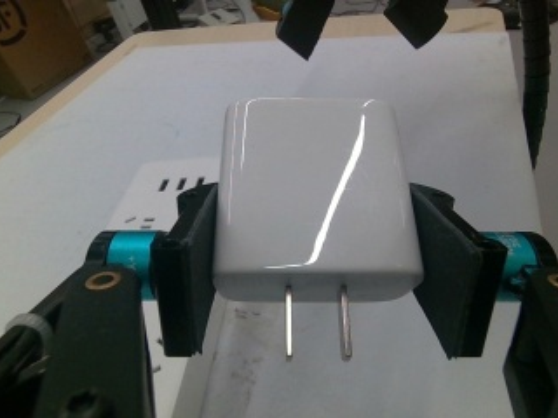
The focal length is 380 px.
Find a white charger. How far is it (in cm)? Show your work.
Location: (316, 239)
Endpoints: (218, 215), (412, 215)
Span in the image = 412 - 218 = 194 px
Real span ≈ 4.1 cm
Distance = focal length * real span / span in the image = 380 * 4.1 / 194 = 8.0 cm
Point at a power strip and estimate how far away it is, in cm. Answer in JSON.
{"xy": [145, 213], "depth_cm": 25.7}
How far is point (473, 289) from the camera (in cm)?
6.3
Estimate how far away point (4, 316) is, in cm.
25.5
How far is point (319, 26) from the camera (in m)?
0.202
